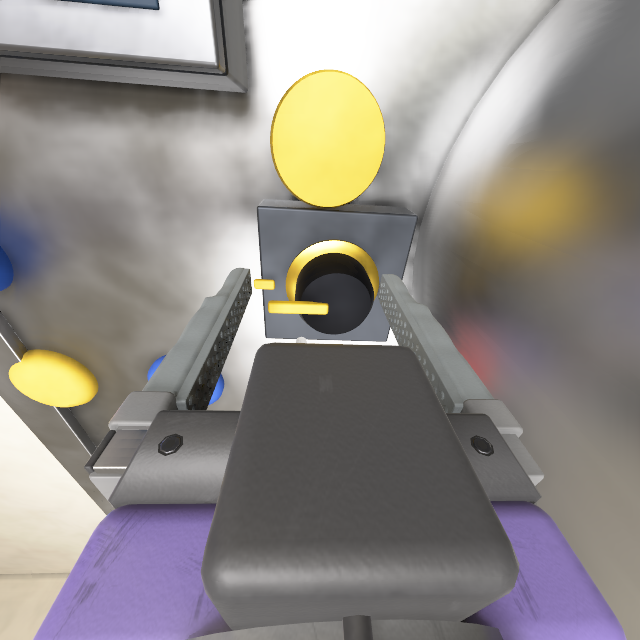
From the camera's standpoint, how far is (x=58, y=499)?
217.8cm

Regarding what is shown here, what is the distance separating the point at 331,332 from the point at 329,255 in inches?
2.14

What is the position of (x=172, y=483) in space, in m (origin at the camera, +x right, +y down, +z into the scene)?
(-0.027, 0.030, 0.049)

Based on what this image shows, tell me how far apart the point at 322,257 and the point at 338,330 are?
0.053 m

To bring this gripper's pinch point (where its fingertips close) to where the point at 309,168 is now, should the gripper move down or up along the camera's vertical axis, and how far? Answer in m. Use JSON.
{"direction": "up", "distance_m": 0.066}

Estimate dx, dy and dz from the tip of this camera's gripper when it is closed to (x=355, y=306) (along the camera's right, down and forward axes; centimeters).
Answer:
(2.6, 1.4, 1.0)

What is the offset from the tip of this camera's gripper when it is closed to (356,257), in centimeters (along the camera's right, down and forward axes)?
(2.8, -2.2, 2.3)

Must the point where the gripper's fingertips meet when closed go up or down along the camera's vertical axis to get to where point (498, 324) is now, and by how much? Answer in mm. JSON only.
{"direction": "down", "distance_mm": 25}

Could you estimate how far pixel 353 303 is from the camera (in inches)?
6.92

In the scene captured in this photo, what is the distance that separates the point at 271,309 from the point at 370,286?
0.068 m

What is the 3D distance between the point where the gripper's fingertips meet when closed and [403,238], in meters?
0.074

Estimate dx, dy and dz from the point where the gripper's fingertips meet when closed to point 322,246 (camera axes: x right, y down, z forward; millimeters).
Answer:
(4, -28, 18)

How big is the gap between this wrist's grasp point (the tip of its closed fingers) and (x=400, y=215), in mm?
76

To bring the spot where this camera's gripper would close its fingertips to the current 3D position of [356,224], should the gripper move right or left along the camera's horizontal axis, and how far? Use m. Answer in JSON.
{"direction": "right", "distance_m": 0.027}

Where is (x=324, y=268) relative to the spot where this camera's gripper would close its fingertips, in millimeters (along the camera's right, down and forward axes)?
(5, -10, 3)

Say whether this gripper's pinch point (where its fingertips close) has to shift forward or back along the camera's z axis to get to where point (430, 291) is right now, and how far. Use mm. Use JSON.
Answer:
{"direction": "forward", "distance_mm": 33}

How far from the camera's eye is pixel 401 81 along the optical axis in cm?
16.4

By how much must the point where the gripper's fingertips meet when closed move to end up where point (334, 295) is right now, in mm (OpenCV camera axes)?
(12, 7, 5)

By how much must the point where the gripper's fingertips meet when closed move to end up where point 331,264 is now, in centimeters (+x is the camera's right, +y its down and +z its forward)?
(1.0, -1.3, 0.4)

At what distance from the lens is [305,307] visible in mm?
173
